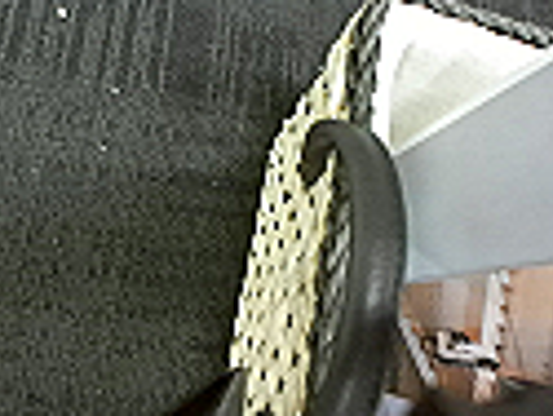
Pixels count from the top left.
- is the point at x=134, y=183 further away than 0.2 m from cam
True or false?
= True
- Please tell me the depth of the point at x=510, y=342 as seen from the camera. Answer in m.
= 0.131
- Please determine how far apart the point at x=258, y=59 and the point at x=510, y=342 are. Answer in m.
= 0.295
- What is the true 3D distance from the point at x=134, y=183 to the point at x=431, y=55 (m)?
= 0.215
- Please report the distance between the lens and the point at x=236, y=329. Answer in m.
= 0.279
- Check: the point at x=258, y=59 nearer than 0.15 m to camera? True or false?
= False
